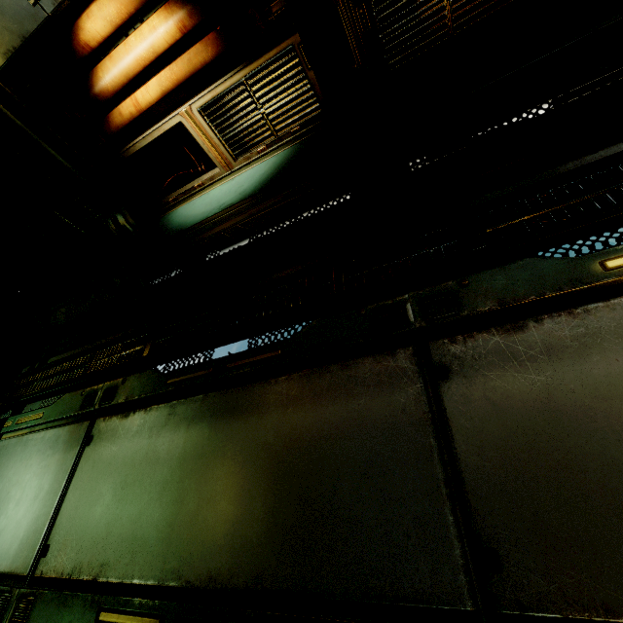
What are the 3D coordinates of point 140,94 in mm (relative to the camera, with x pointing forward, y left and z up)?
(3580, 1963, 2489)

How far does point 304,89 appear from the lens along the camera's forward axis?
346 centimetres

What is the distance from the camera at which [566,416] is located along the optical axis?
158 centimetres

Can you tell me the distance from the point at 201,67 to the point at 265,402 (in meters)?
3.55

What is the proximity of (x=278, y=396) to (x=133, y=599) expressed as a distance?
162 cm

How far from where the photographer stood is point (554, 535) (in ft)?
4.54

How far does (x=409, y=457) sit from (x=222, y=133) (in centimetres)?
401

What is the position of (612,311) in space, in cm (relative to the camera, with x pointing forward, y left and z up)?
(173, -167, 0)

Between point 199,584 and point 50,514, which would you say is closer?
point 199,584

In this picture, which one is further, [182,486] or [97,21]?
[97,21]

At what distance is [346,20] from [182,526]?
428 cm

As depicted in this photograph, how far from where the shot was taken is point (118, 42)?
10.8 feet

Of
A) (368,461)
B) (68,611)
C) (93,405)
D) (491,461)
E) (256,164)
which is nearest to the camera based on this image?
(491,461)

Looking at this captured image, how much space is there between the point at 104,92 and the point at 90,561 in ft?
15.2

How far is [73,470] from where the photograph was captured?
3.18 meters

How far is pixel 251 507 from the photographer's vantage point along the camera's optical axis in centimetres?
210

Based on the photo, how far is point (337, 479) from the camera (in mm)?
1938

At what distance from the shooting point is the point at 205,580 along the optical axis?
1986mm

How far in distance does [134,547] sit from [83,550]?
2.04ft

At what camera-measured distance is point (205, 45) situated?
3215mm

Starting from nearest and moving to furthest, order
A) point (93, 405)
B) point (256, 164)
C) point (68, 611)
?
point (68, 611), point (93, 405), point (256, 164)

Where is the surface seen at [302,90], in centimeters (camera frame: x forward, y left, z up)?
(346, 10, 246)

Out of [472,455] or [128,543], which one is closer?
[472,455]
